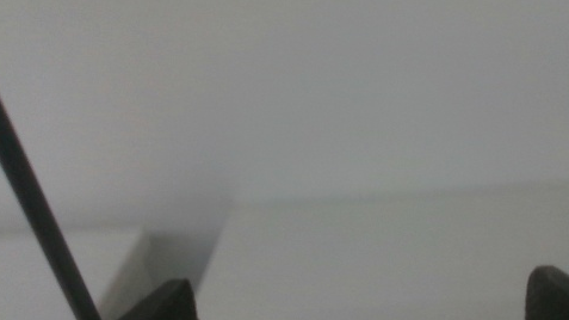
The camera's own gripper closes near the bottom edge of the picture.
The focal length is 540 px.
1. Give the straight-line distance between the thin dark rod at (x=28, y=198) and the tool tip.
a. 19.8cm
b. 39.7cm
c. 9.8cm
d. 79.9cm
b. 39.7cm
